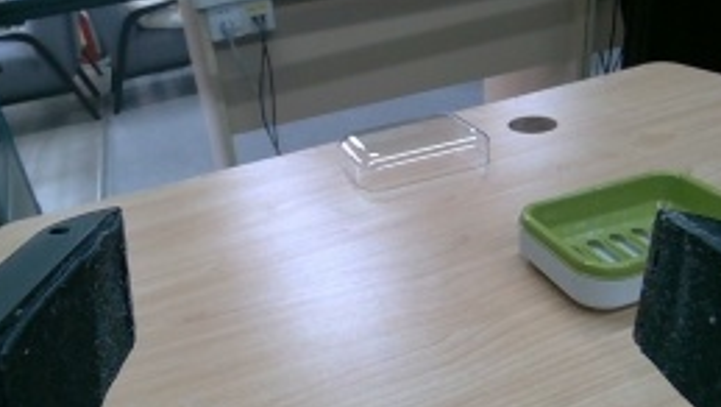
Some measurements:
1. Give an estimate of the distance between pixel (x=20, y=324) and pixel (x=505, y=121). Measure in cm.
~60.8 cm
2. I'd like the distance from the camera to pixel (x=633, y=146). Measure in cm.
~55.1 cm
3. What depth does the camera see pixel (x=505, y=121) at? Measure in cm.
~63.6 cm
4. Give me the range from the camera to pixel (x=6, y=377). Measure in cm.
~6.2 cm
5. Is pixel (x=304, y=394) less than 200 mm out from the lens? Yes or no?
no
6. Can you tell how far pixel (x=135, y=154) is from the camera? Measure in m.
~2.282 m
